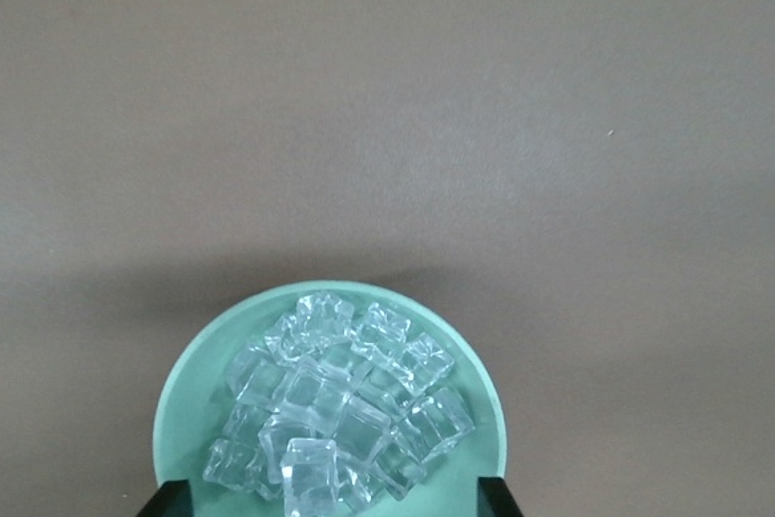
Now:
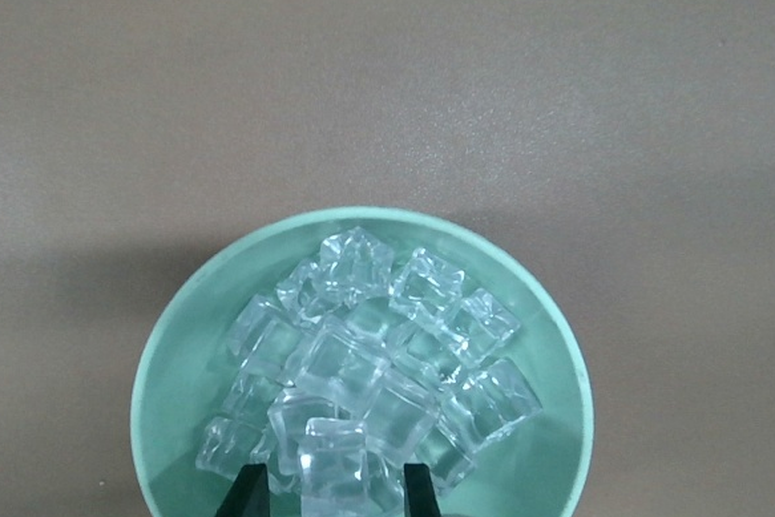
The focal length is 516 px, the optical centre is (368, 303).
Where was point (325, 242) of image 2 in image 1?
[300, 300]
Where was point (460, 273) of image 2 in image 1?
[407, 321]
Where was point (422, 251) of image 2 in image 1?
[376, 305]
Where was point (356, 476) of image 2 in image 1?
[328, 483]
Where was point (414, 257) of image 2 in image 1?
[369, 310]
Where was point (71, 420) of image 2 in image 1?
[98, 444]
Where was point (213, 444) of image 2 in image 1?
[216, 461]
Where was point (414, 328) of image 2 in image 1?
[373, 365]
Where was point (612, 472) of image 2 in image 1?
[545, 476]
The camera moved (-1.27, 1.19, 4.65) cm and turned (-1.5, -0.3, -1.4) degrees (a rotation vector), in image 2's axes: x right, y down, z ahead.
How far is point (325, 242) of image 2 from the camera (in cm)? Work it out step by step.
Match in image 1: (300, 300)
Lens distortion: small
With the camera's turn undone = (300, 300) rotated by (1.5, 0.3, 1.4) degrees = (303, 285)
Disparity in y = 285 − 242 = 43 px
Pixels from centre = 285 − 303 = -18 px
Depth = (focal length × move down − pixels from centre × move ahead) / disparity = (516 × 1.19 − (-18) × 4.65) / 43 = (614.04 − (-83.7)) / 43 = 697.74 / 43 = 16.2 cm
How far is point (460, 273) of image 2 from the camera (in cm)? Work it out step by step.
Match in image 1: (407, 321)
Lens distortion: small
With the camera's turn undone = (407, 321) rotated by (1.5, 0.3, 1.4) degrees = (409, 308)
Disparity in x = 409 − 460 = -51 px
Pixels from centre = 409 − 368 = 41 px
Depth = (focal length × move right − pixels from centre × move ahead) / disparity = (516 × (-1.27) − 41 × 4.65) / (-51) = (-655.32 − 190.65) / (-51) = -845.97 / (-51) = 16.6 cm
